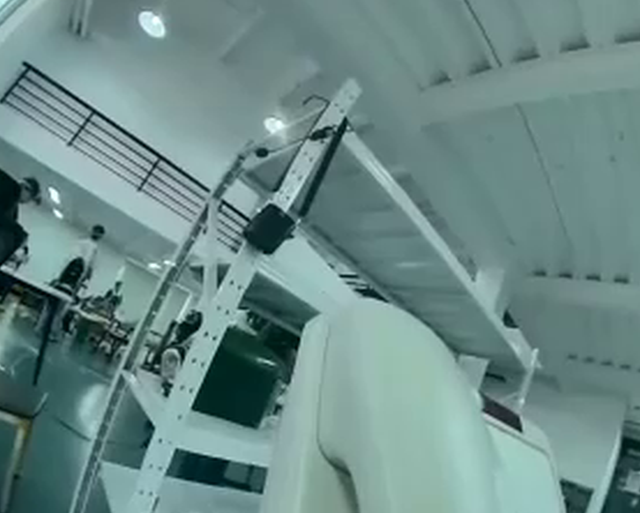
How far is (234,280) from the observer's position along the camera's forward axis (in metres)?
0.754

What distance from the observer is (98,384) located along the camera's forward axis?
3338mm

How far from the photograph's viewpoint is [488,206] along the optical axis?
94.65 inches

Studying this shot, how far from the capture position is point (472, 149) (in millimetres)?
2069

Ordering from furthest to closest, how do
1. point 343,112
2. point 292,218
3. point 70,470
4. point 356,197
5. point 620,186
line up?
point 620,186
point 70,470
point 356,197
point 343,112
point 292,218

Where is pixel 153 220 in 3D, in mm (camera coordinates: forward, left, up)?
(6600, 3139, 756)

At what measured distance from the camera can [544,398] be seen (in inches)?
169.22

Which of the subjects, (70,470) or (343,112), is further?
(70,470)

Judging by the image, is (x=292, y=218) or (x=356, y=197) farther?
(x=356, y=197)

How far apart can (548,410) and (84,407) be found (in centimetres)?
577.9

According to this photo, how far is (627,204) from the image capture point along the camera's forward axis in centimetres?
165.9

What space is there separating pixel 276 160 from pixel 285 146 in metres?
0.137

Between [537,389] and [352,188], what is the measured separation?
511.3cm

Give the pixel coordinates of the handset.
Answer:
[391,497]

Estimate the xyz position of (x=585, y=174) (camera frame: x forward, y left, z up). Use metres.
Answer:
(1.714, -1.501, 0.562)

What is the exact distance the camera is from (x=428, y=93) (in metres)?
1.849

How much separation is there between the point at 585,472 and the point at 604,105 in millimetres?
4857

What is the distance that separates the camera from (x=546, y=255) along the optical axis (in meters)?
2.509
